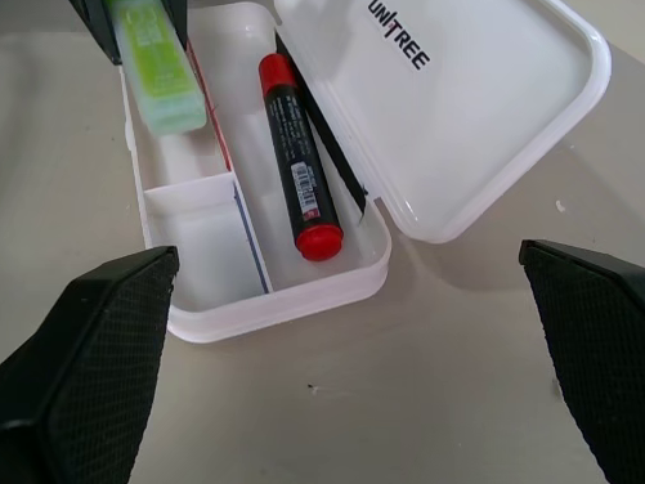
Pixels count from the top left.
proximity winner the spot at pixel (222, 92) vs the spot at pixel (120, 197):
the spot at pixel (120, 197)
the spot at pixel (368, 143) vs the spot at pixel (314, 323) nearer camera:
the spot at pixel (314, 323)
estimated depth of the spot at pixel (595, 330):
78 millimetres
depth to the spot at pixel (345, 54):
225 millimetres
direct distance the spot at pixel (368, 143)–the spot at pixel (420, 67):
36 millimetres
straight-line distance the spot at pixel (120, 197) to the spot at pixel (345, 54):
117 millimetres
